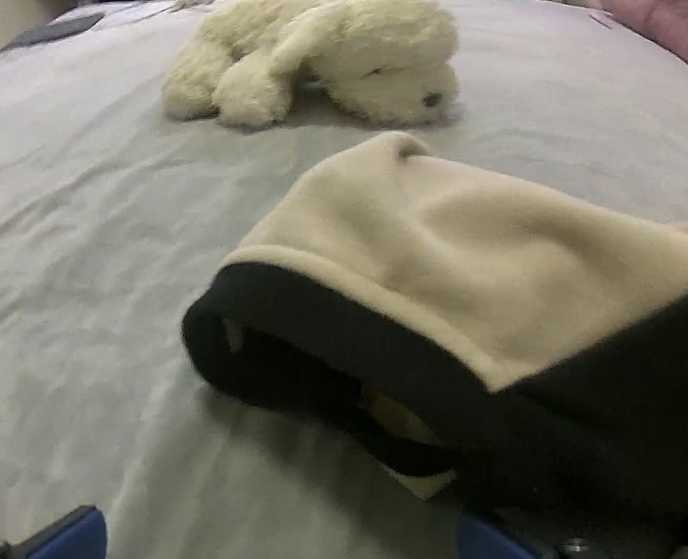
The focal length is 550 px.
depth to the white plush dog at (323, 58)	43.0 centimeters
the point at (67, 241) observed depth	31.8 centimeters
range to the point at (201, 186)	36.6 centimeters
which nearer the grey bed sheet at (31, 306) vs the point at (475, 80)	the grey bed sheet at (31, 306)
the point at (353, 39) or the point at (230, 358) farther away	the point at (353, 39)
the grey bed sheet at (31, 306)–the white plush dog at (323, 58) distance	30.0 centimeters
